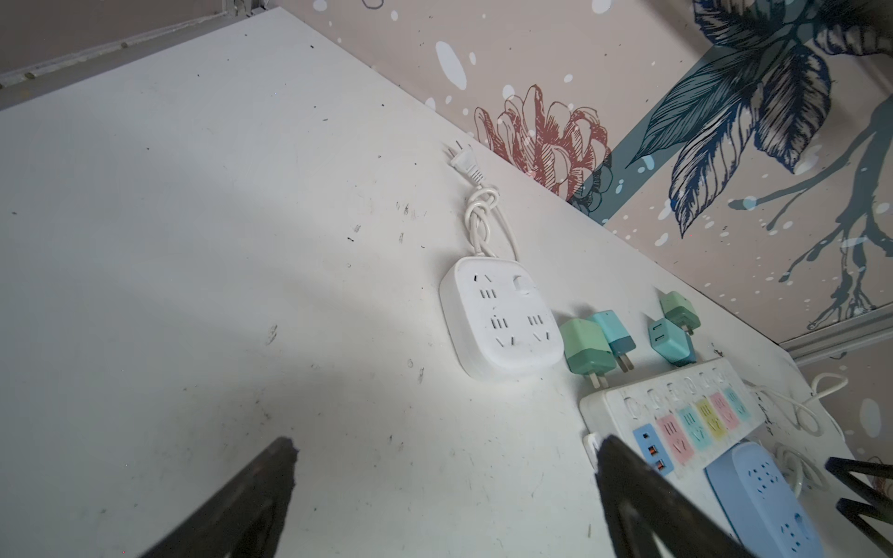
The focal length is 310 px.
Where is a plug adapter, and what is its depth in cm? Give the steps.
Location: (500, 322)
Endpoints: (477, 256), (519, 375)
Size in pixels = sqrt((519 - 477)^2 + (375 - 256)^2) = 126 px
True size: about 9.8 cm
Distance = focal length * true size / size in pixels = 310 * 9.8 / 126 = 24.1 cm
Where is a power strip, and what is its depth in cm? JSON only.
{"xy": [680, 415], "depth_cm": 30.3}
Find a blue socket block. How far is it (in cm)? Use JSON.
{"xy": [656, 446], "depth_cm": 26.0}
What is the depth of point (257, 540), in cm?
8.0
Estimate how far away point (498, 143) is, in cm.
51.6
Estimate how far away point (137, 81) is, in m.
0.23
